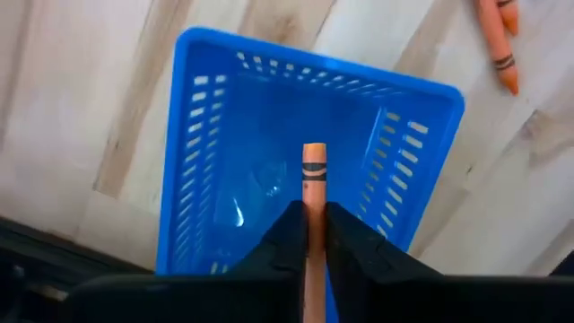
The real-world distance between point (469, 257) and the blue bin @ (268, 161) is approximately 16.9 centimeters.
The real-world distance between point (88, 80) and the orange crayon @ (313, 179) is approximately 14.6 centimeters.
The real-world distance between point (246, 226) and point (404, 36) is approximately 14.9 centimeters.
